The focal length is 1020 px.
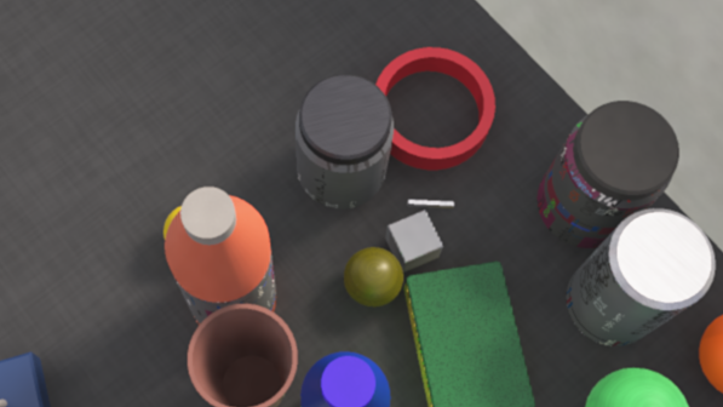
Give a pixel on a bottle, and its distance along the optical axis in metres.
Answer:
[219,253], 0.584 metres

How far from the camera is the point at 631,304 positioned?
25.58 inches

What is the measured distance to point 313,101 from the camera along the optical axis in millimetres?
691

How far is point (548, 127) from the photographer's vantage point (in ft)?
2.642

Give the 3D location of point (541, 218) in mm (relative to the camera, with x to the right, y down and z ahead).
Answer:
(135, 11, 774)

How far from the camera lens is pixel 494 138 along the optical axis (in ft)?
2.625

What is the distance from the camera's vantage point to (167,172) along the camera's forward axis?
77.8 centimetres

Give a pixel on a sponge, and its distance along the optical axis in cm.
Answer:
(468, 345), 71.9 cm

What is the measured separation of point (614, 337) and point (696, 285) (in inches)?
3.78

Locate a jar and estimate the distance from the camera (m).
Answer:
[607,172], 0.667 m

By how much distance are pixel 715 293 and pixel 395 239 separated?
24.1 cm

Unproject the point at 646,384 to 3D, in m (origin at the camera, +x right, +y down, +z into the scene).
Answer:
(0.186, 0.118, 0.679)

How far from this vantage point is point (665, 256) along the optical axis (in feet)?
2.120

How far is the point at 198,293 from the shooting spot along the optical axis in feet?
2.014

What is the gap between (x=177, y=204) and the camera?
0.770m
